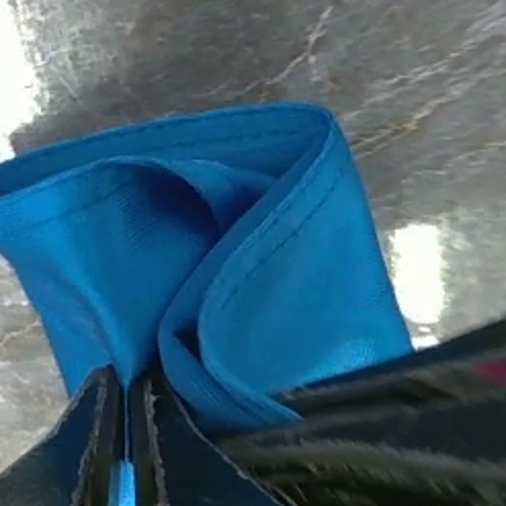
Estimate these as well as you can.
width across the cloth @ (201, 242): 7 cm
